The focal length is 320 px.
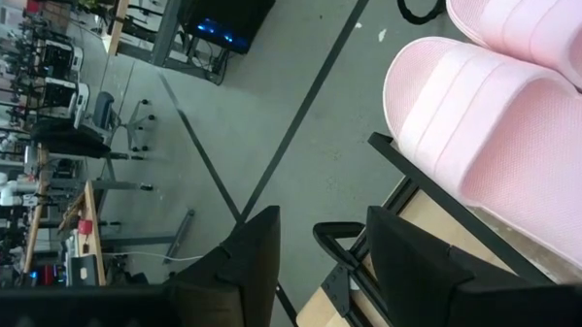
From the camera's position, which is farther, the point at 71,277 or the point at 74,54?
the point at 74,54

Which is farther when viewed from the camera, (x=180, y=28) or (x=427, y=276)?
(x=180, y=28)

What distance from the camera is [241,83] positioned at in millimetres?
2382

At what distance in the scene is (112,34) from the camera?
2.011 meters

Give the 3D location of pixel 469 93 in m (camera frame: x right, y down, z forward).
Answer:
(0.114, -0.045, 0.197)

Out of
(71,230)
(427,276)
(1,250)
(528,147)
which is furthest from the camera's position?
(1,250)

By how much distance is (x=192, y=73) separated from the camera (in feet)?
8.287

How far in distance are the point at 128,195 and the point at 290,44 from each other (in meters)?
3.048

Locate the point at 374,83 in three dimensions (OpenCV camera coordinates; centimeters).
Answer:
(40.7, -38.7, 152.5)

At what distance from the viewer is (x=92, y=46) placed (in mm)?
4972

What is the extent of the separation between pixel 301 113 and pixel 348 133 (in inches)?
14.95

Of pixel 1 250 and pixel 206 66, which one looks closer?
pixel 206 66

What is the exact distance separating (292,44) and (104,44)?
1.260 metres

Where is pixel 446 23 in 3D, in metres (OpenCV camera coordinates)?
(0.646, -0.582, 1.292)

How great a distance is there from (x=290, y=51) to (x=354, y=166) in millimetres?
910

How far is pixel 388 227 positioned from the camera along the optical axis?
0.086 meters

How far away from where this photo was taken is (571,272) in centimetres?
18.2

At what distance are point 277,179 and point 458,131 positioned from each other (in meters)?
1.795

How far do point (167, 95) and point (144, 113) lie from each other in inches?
26.42

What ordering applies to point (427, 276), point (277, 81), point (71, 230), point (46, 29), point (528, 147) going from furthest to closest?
point (46, 29) → point (71, 230) → point (277, 81) → point (528, 147) → point (427, 276)

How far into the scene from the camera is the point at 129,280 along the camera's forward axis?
94.45 inches

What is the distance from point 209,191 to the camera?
256.1 centimetres

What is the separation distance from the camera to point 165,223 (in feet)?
10.181
